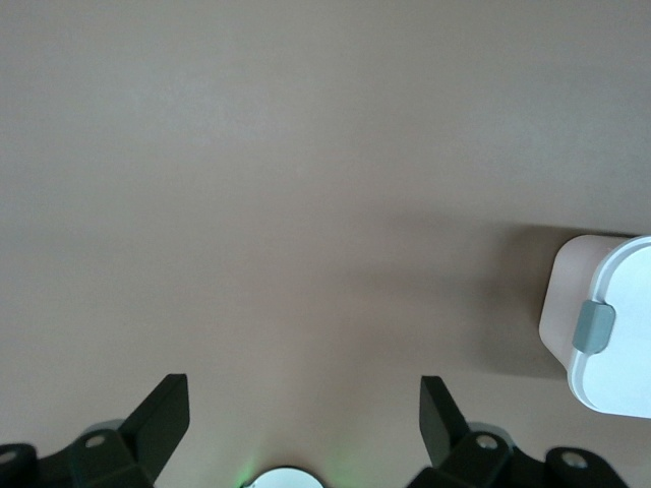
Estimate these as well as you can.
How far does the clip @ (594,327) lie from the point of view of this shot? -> ~18.6 inches.
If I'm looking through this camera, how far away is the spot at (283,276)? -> ~24.9 inches.
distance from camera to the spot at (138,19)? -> ~21.6 inches.
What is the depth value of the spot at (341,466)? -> ~28.2 inches.
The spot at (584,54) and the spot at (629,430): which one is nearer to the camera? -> The spot at (584,54).
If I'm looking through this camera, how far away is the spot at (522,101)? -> ~22.4 inches.
